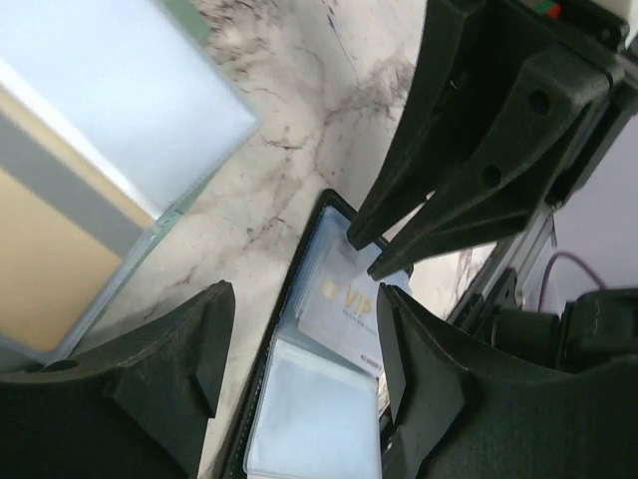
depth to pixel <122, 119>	132 millimetres.
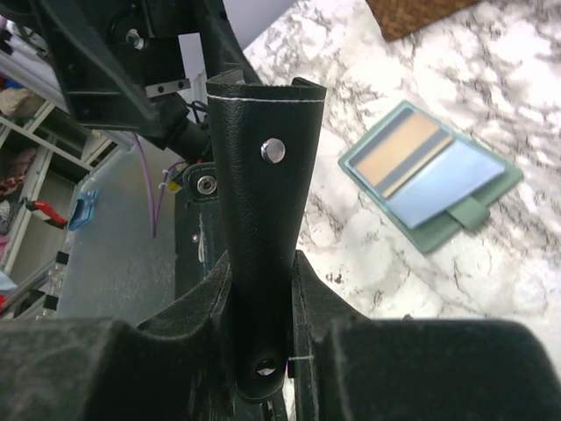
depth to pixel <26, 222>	2064 millimetres.
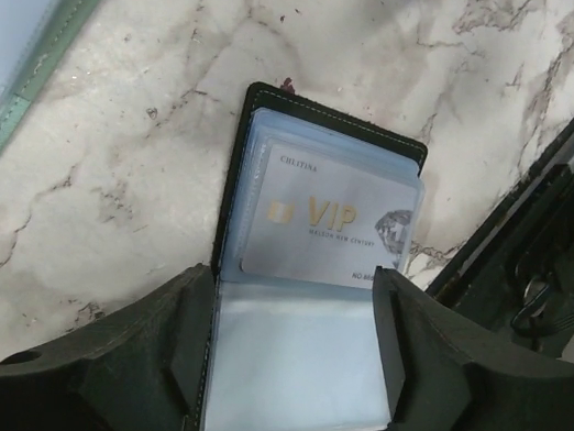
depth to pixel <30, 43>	129 millimetres.
